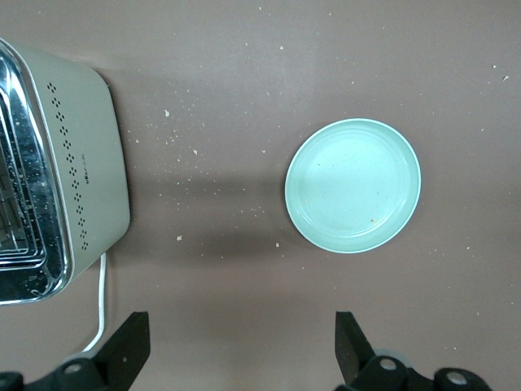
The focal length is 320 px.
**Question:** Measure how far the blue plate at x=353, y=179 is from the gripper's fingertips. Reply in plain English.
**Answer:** I'd put it at 0.351 m.

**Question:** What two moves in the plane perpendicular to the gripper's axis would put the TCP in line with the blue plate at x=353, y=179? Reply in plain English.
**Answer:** Move the gripper 0.145 m to the right and 0.064 m up.

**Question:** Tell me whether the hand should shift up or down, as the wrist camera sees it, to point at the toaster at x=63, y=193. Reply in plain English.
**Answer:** Shift up.

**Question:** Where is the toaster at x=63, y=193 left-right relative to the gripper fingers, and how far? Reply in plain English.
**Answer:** My estimate is 0.177 m to the left.

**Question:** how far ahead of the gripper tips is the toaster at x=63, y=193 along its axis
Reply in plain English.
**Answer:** Close to 0.134 m.

